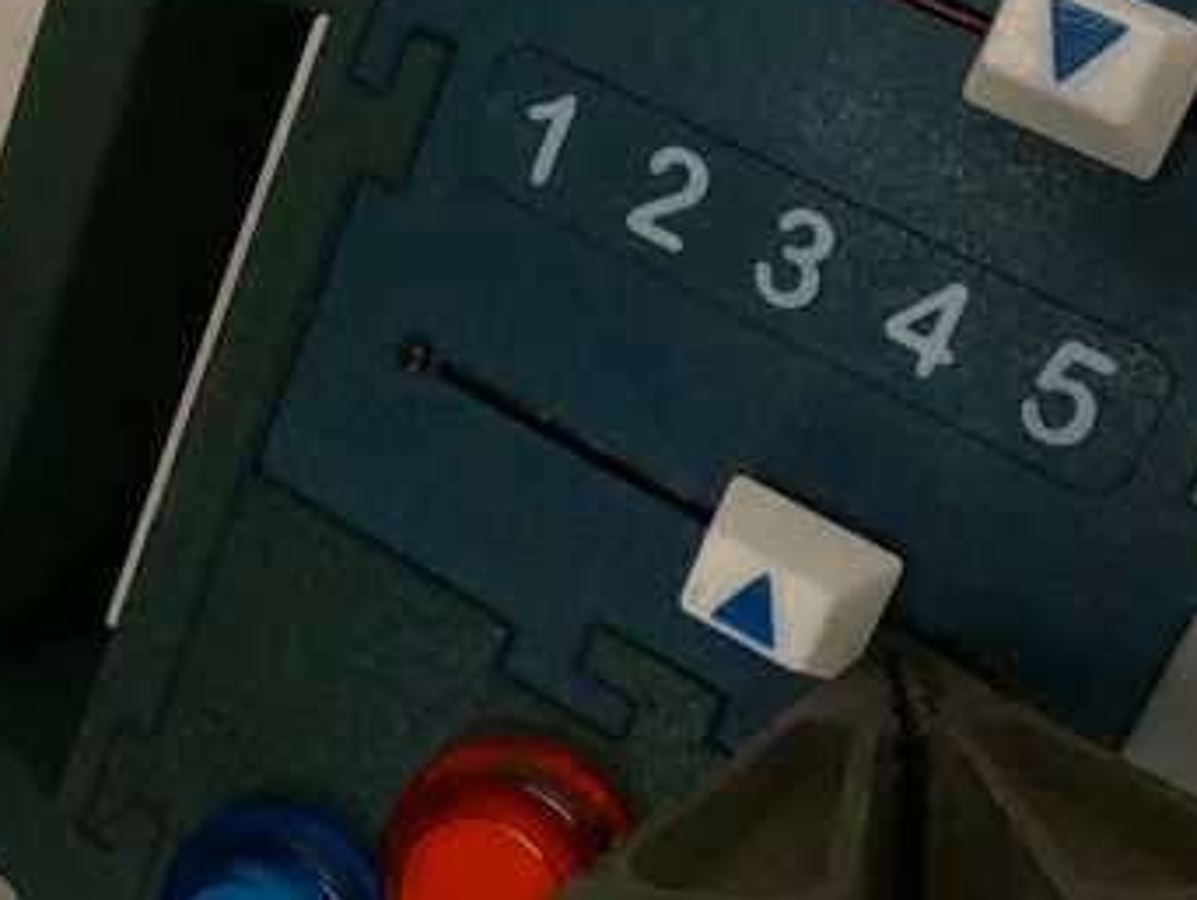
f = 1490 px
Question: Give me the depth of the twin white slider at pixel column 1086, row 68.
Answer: about 125 millimetres

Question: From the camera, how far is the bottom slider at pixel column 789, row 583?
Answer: about 141 millimetres

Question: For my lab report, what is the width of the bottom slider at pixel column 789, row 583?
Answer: about 18 millimetres

